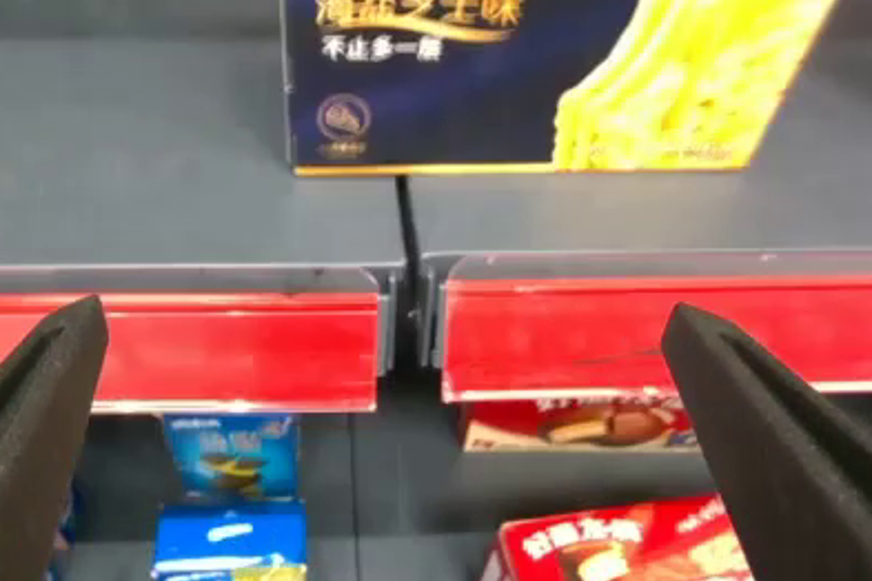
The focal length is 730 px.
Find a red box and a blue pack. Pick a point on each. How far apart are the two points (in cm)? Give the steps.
Red box: at (611, 575), depth ≈ 47.7 cm
Blue pack: at (231, 546), depth ≈ 46.4 cm
Difference across the image ≈ 24.9 cm
Depth difference = 47.7 - 46.4 = 1.3 cm
Distance = sqrt(difference across the image^2 + depth difference^2) = sqrt(24.9^2 + 1.3^2) = 24.9 cm
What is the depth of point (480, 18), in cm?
21.3
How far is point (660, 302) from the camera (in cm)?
23.0
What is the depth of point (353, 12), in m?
0.211
